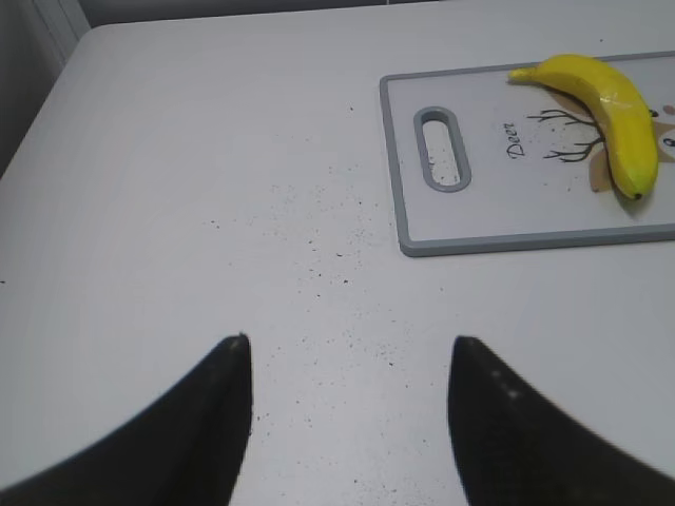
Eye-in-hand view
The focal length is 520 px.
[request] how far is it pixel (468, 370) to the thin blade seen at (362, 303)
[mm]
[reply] The camera can't see the thin blade from here.
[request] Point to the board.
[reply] (505, 238)
